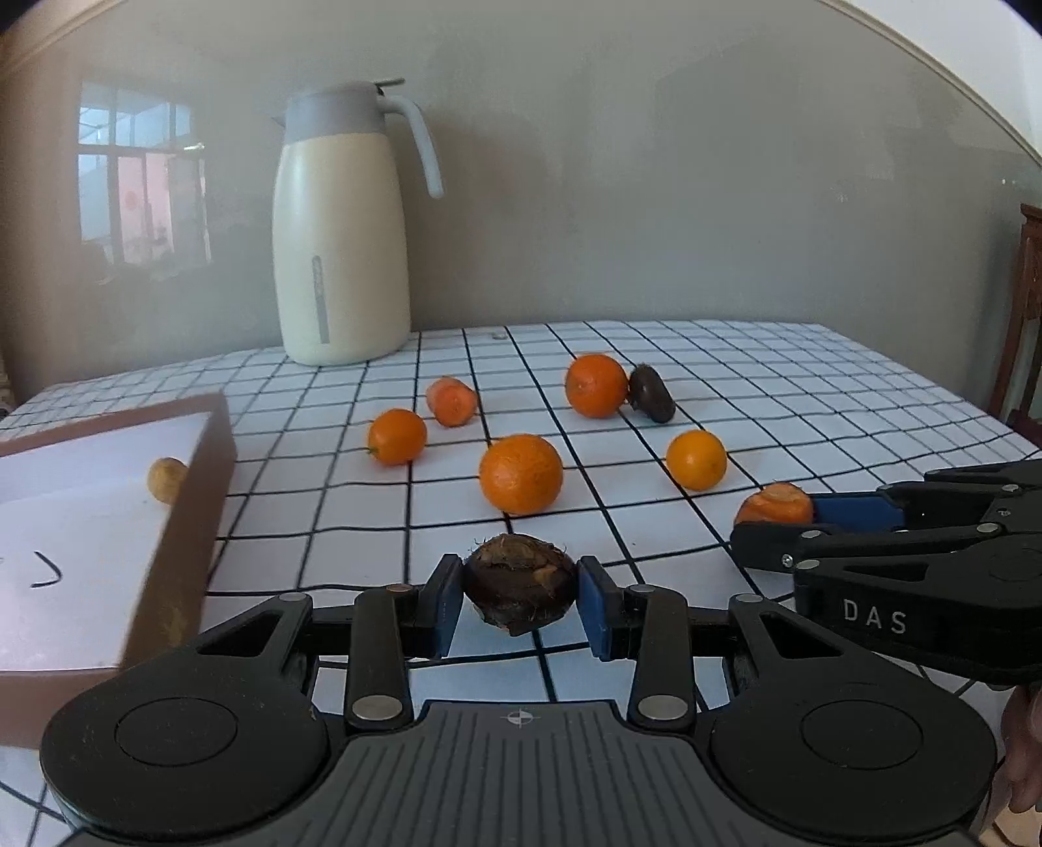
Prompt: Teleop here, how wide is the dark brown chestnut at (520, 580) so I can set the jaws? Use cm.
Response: 3.1 centimeters

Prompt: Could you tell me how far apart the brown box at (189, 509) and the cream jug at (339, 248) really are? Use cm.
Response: 29.4 centimeters

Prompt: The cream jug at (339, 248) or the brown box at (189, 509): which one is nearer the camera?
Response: The brown box

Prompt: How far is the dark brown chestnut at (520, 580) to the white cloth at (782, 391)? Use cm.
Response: 35.2 centimeters

